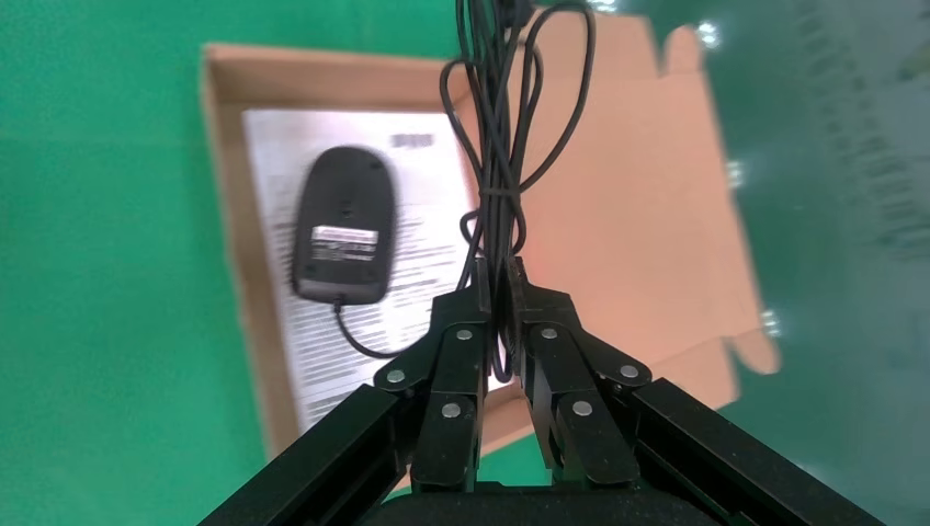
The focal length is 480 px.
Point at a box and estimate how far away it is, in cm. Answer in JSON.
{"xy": [634, 246], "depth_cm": 36.0}
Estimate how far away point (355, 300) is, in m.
0.288
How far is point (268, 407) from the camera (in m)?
0.265
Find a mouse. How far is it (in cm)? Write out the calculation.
Location: (347, 207)
Edge pixels: (338, 302), (353, 147)
Apparent span = sqrt((353 - 338)^2 + (302 - 147)^2) = 156 px
True span ≈ 9.9 cm
Depth = focal length * true span / apparent span = 480 * 9.9 / 156 = 30.5 cm
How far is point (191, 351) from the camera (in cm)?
25.3
